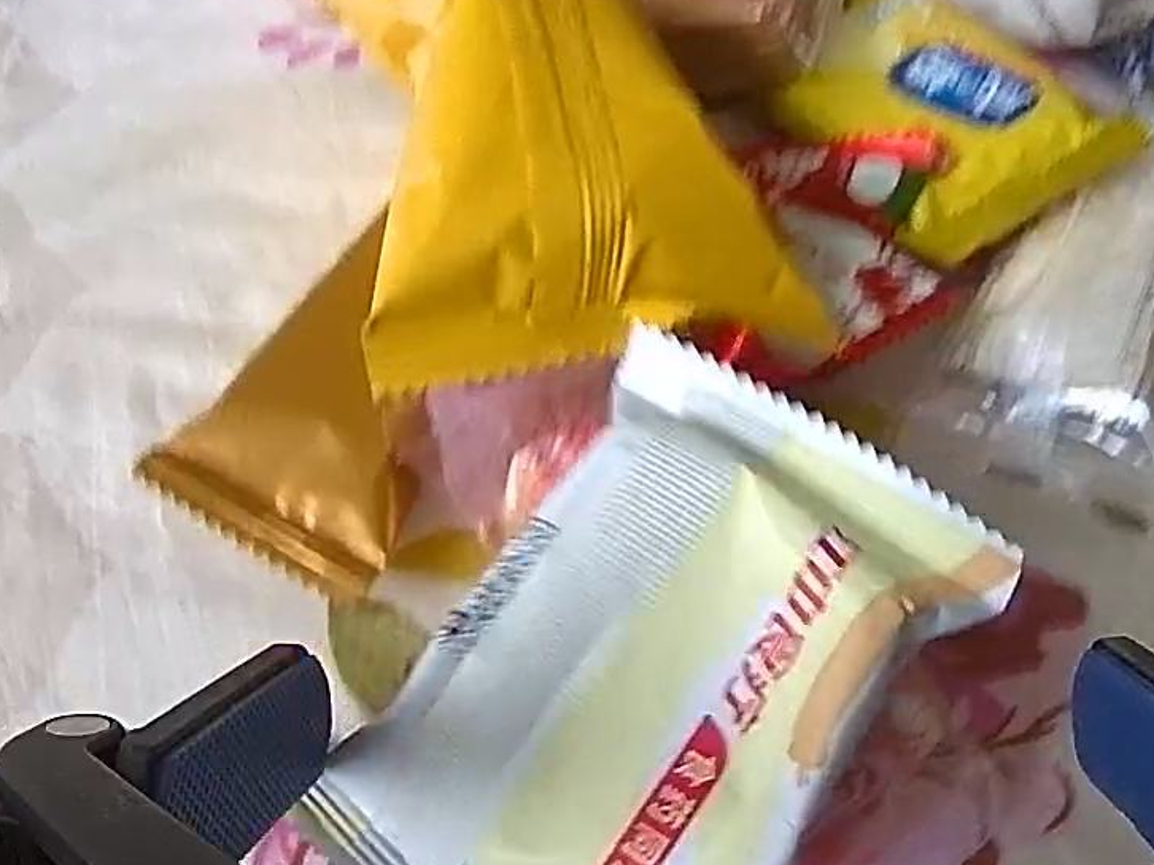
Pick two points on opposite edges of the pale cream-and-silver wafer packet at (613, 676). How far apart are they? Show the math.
True size ≈ 4.9 cm
Endpoints: (477, 581), (812, 815)
Size in pixels = √((812 - 477)² + (815 - 581)²) = 409 px
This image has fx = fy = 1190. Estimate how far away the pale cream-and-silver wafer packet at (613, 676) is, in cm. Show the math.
Depth = focal length · true size / size in pixels = 1190 · 4.9 / 409 = 14.3 cm
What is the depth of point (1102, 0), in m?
0.282
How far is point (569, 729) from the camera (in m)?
0.132
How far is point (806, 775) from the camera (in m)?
0.130
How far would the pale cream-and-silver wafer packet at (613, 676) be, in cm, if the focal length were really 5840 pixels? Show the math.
Depth = focal length · true size / size in pixels = 5840 · 4.9 / 409 = 70.0 cm
